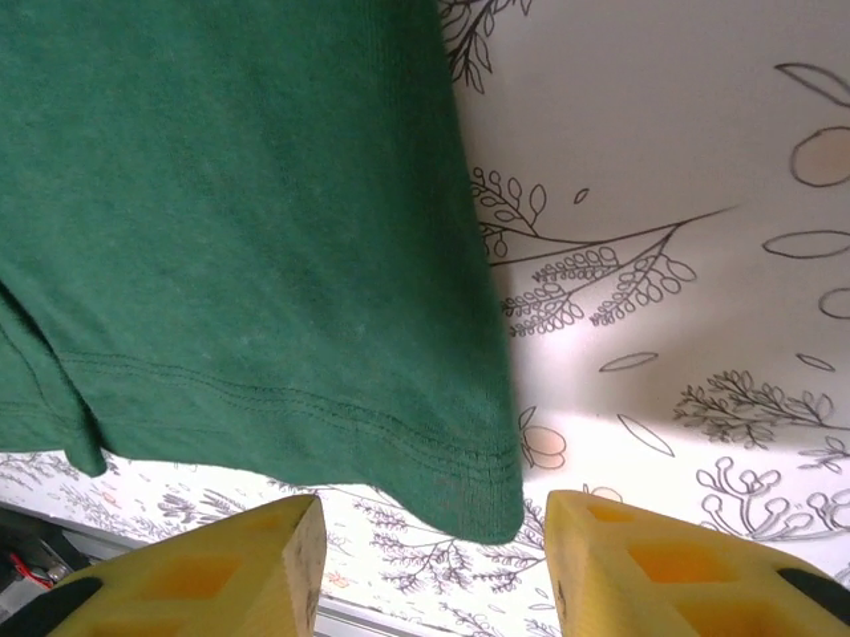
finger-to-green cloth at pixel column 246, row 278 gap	2.5 inches
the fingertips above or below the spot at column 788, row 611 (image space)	above
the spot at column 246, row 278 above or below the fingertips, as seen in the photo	above
